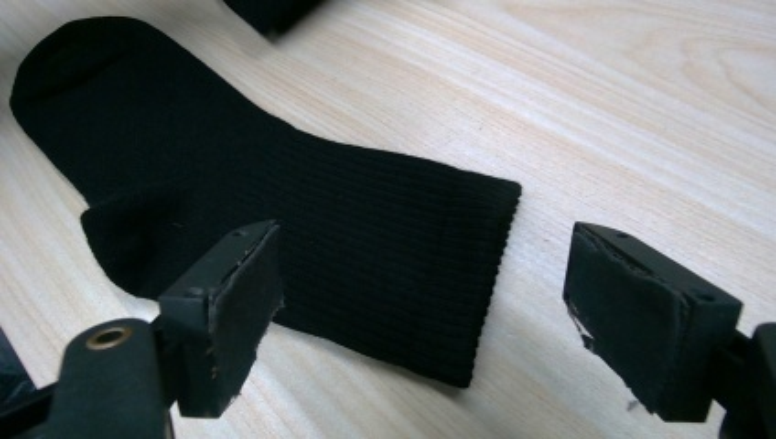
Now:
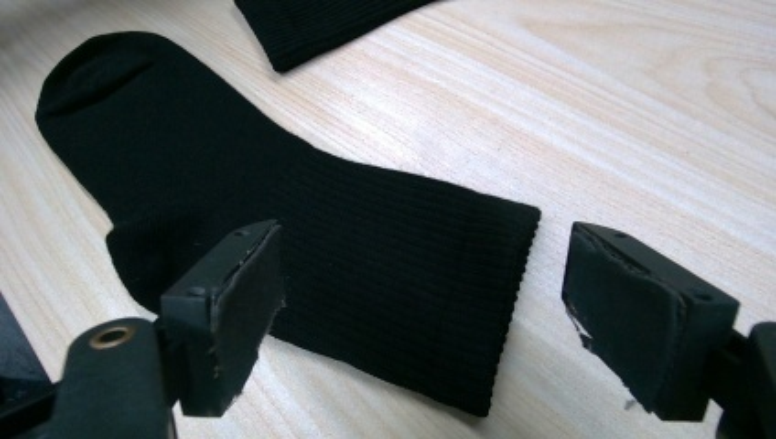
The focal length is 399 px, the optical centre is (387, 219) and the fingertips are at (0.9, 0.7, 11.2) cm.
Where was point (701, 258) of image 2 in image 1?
[679, 230]
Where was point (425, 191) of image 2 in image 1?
[407, 169]
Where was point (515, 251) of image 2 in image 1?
[495, 224]
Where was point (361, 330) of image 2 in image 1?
[342, 306]
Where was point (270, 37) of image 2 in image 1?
[253, 8]
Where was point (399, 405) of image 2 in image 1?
[381, 379]
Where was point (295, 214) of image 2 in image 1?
[276, 194]
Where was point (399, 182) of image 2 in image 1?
[381, 160]
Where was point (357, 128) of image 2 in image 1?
[339, 110]
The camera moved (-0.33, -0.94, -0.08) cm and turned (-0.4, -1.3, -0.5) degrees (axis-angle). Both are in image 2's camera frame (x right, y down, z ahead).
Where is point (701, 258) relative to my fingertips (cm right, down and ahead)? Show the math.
Same point in image 1: (679, 230)
Lens distortion: small
Without the rotation = (679, 230) rotated by (0.4, 1.3, 0.5) degrees = (693, 230)
Parallax in y = 230 - 258 = -28 px
Pixels from centre = 230 - 219 = 11 px
Depth = (focal length × move down - pixels from centre × move ahead) / parallax = (399 × (-0.94) - 11 × (-0.08)) / (-28) = (-375.06 - (-0.88)) / (-28) = -374.18 / (-28) = 13.4 cm
Right of the camera ≈ 10.7 cm
Down from the camera ≈ 1.4 cm
Offset = (right, down, depth) - fingertips = (10.7, 1.4, 13.4) - (0.9, 0.7, 11.2) = (9.8, 0.7, 2.2) cm
Would the fingertips close on that exact spot? no
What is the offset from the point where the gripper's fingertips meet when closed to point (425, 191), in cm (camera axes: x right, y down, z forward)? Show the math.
Same point in image 1: (407, 169)
Lens distortion: small
Without the rotation = (407, 169) rotated by (0.4, 1.3, 0.5) degrees = (417, 166)
Parallax in y = 166 - 191 = -25 px
Pixels from centre = 166 - 219 = -53 px
Depth = (focal length × move down - pixels from centre × move ahead) / parallax = (399 × (-0.94) - (-53) × (-0.08)) / (-25) = (-375.06 - 4.24) / (-25) = -379.3 / (-25) = 15.2 cm
Right of the camera = (x - centre x) × depth / focal length = (425 - 387) × 15.2 / 399 = 1.4 cm
Down from the camera = (y - centre y) × depth / focal length = (191 - 219) × 15.2 / 399 = -1.1 cm
Offset = (right, down, depth) - fingertips = (1.4, -1.1, 15.2) - (0.9, 0.7, 11.2) = (0.5, -1.8, 4.0) cm
Would the fingertips close on that exact spot? no
